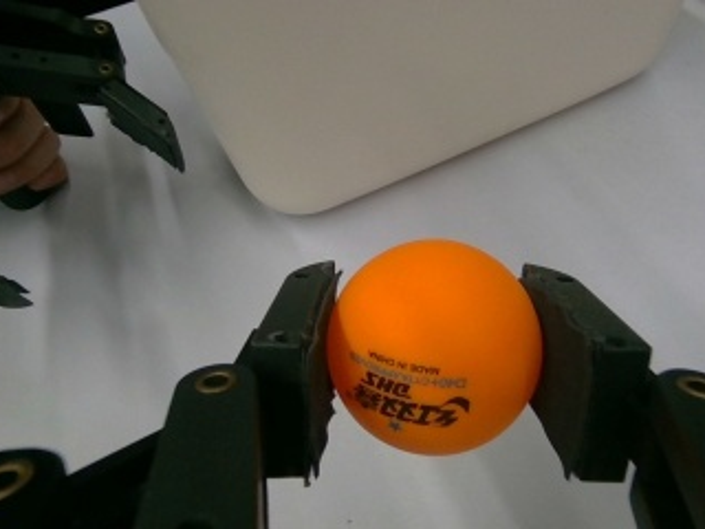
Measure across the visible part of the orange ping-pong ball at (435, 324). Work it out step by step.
Physical size: about 3.3 cm
Endpoints: (435, 241), (435, 455)
Size in pixels = 455 - 241 = 214 px
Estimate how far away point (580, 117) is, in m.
0.264
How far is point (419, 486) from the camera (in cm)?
17.9
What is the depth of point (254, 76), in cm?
16.9
